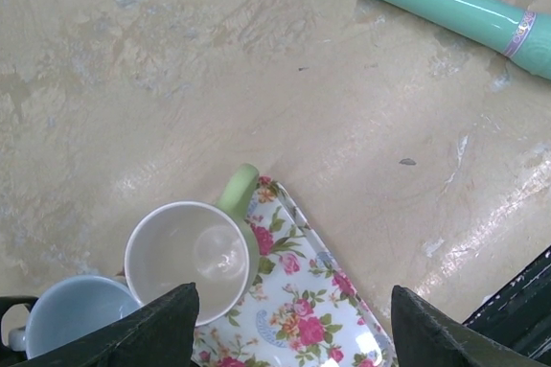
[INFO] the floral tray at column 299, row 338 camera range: 36 cm
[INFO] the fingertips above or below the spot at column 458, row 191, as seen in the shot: below
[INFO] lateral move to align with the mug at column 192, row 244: 8 cm left
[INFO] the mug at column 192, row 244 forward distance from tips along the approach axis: 10 cm
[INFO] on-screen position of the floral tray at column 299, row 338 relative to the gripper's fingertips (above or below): below
